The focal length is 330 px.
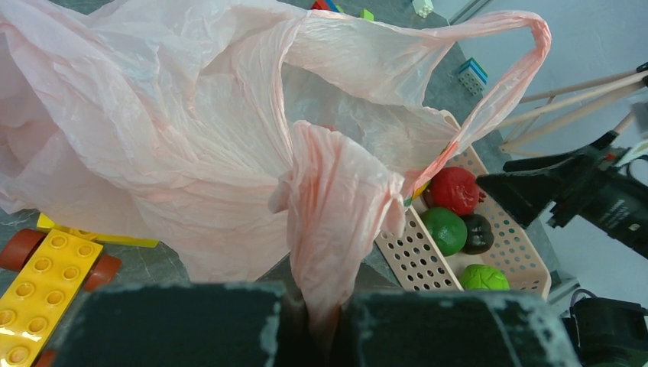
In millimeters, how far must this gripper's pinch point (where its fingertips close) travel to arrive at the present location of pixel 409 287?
299

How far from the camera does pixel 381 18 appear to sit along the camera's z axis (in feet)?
2.245

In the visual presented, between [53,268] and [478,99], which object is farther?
[478,99]

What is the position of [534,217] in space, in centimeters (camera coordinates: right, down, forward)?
(21.8, 3.4, 34.9)

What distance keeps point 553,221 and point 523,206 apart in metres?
0.032

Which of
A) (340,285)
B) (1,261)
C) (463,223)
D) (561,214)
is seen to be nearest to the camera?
(340,285)

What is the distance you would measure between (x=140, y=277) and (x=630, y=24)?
0.943m

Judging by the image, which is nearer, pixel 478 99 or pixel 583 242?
pixel 583 242

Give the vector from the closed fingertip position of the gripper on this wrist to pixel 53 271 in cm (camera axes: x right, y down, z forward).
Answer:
(-17.2, 3.6, 5.7)

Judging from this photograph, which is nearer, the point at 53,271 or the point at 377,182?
the point at 377,182

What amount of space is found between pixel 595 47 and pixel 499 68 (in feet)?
0.647

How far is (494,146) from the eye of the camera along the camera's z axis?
75.4 cm

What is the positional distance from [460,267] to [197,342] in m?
0.505

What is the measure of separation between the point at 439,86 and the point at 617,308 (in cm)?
49.2

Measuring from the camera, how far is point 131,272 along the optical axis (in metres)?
0.256

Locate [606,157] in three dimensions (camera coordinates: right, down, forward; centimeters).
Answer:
(25.7, -2.5, 30.4)

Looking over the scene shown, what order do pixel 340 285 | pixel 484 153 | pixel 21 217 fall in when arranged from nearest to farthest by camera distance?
1. pixel 340 285
2. pixel 21 217
3. pixel 484 153

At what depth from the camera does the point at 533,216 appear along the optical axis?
35.0cm

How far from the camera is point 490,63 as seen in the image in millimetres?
869

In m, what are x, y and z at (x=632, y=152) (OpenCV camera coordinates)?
(0.290, -0.031, 0.314)

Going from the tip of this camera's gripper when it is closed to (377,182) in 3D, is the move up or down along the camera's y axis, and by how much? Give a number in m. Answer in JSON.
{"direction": "up", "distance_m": 0.019}

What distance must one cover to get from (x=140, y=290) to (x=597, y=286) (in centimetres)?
92.3

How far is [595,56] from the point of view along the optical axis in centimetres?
70.4

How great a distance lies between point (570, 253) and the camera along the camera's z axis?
73.3 cm

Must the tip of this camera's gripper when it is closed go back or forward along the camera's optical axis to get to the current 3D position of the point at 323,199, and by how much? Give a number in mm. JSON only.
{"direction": "back", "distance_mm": 68}

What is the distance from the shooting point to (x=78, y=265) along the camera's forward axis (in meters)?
0.217

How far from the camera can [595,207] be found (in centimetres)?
31.6
